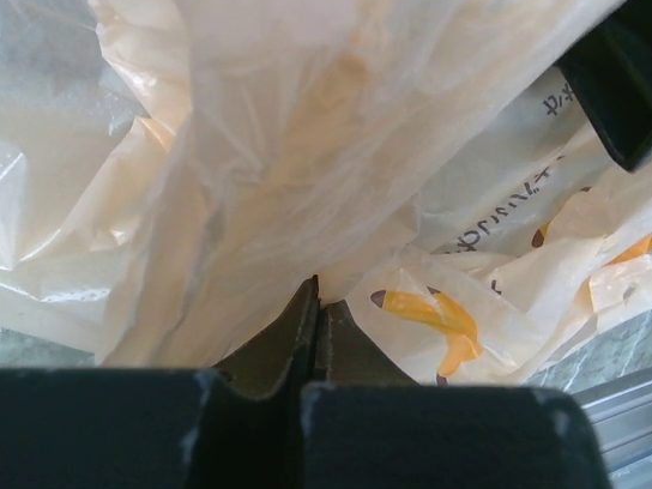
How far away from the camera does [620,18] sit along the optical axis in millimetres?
154

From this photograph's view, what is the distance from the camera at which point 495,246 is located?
0.742 ft

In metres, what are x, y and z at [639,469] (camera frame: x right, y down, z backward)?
(0.231, 0.166, -0.337)

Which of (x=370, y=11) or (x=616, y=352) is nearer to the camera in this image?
(x=370, y=11)

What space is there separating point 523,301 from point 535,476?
0.662 ft

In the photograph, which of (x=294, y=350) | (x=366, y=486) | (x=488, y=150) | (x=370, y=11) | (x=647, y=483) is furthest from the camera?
(x=647, y=483)

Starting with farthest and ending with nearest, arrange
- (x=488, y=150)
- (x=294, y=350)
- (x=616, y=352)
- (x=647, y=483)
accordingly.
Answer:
(x=647, y=483) → (x=616, y=352) → (x=488, y=150) → (x=294, y=350)

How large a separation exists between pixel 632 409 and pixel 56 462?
14.90 inches

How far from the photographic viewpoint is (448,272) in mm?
214

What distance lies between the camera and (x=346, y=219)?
0.160 meters

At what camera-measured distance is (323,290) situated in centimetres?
13.9

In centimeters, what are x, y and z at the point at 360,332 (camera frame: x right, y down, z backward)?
(0.8, 1.9, -10.3)

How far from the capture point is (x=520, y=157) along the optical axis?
0.701 ft

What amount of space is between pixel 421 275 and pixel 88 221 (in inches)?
5.32

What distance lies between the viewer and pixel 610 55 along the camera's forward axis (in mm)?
159

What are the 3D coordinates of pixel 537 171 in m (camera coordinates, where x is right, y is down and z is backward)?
(0.099, -0.034, -0.216)

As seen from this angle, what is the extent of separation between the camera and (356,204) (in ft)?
0.527

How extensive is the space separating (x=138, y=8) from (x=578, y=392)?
0.310m

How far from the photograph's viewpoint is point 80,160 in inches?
6.45

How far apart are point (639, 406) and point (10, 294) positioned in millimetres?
375

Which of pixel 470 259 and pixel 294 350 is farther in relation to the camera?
pixel 470 259

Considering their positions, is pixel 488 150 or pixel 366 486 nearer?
pixel 366 486
